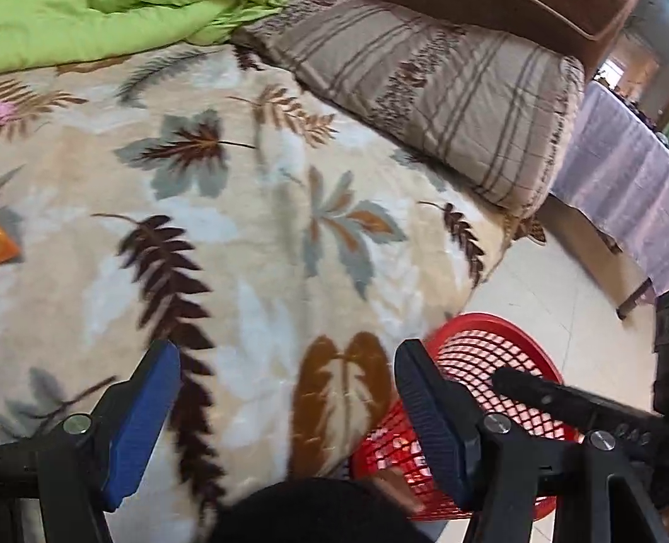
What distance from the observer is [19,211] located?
8.53 inches

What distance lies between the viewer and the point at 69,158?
10.54 inches

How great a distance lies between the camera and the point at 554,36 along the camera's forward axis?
513 mm

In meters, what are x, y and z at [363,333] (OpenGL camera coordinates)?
(0.023, -0.048, -0.299)

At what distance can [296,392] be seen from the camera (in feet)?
0.80

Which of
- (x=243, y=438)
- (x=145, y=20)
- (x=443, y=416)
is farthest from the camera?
(x=145, y=20)

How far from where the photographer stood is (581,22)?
0.46m

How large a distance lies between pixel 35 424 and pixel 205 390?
0.337ft

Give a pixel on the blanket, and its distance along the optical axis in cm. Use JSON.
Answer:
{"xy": [227, 203], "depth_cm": 32.3}

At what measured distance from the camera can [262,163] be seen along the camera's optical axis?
38.2 cm

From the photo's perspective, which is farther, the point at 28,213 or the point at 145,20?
the point at 145,20

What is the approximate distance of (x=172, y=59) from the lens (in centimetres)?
47.1

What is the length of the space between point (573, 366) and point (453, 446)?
1.39 m

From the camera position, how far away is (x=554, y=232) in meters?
1.77

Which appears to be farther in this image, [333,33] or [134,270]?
[333,33]

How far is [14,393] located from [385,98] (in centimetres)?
56.2

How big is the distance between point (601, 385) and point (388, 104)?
4.328 feet

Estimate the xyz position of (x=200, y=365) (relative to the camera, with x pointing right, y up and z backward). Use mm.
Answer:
(-79, -57, -218)
